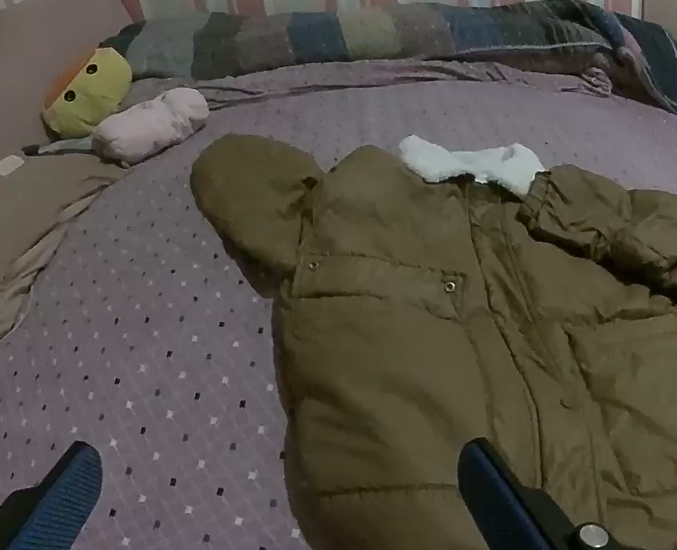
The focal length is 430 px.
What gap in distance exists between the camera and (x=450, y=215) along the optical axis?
0.559 m

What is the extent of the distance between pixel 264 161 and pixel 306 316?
38.4 cm

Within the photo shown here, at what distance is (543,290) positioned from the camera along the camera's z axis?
42.8 cm

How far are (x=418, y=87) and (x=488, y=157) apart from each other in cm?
55.1

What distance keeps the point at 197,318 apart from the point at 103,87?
973mm

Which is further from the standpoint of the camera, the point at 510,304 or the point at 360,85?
the point at 360,85

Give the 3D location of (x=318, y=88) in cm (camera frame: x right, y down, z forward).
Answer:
(-4.2, -53.8, 116.2)

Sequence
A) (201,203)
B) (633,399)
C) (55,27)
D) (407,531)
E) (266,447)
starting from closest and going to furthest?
(407,531)
(633,399)
(266,447)
(201,203)
(55,27)

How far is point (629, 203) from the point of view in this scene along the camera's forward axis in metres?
0.504

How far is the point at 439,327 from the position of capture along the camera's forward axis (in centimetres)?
37.9

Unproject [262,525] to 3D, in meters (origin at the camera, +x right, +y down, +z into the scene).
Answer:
(-0.062, 0.217, 0.327)

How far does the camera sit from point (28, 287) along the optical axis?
62.1 cm

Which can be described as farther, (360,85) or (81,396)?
(360,85)

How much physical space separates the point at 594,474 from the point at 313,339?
0.889ft

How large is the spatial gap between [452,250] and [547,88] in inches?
37.78

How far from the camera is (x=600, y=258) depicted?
1.530 feet

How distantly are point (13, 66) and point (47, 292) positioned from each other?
935 mm

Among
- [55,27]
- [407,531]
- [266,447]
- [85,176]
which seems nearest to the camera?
[407,531]

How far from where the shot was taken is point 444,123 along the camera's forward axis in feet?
3.087

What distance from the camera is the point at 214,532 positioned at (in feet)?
1.054

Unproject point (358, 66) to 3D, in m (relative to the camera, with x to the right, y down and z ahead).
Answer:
(0.073, -0.613, 1.167)

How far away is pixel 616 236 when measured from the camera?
454 mm
